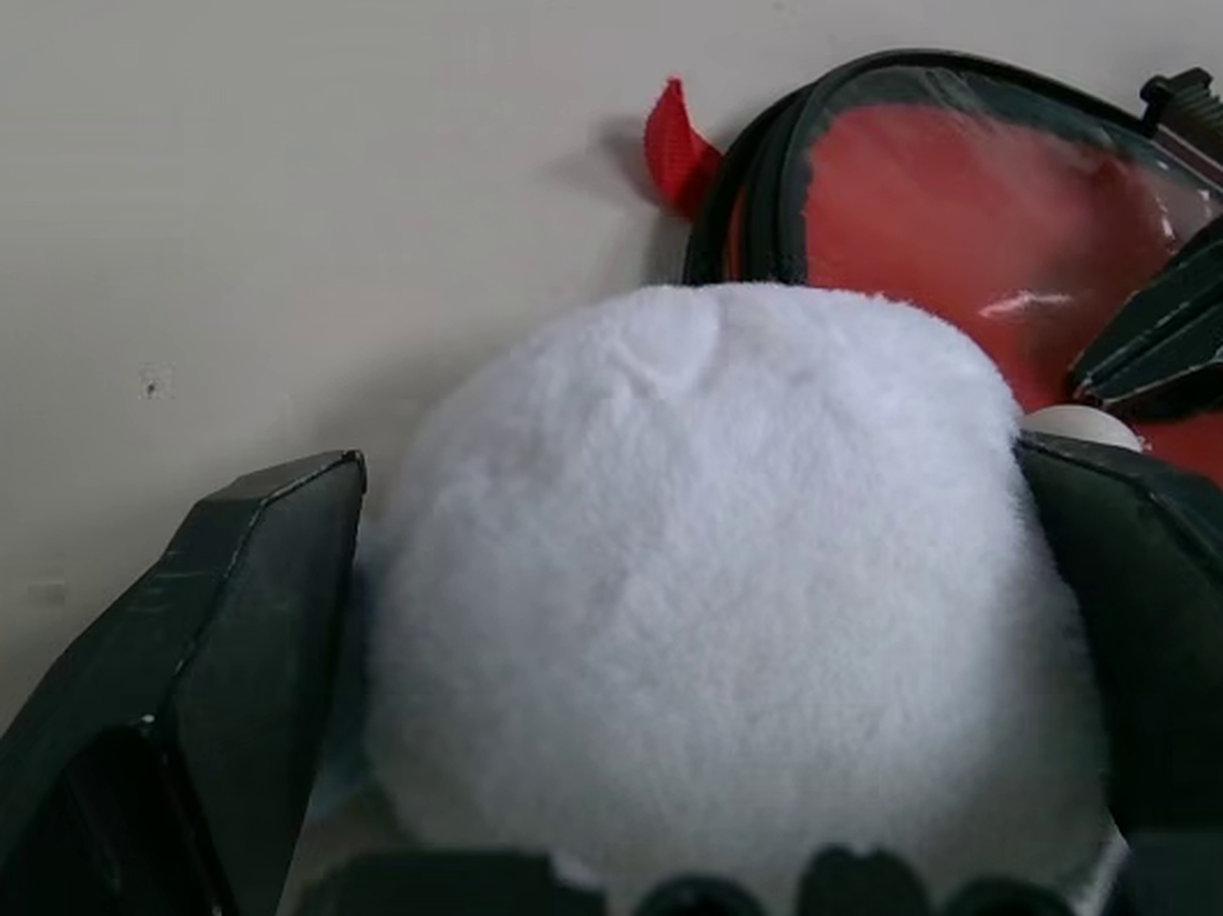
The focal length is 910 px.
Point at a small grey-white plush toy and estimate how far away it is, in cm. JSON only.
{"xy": [721, 547], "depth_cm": 7.6}
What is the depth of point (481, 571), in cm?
7.9
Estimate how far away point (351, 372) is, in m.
0.134
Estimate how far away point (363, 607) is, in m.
0.090
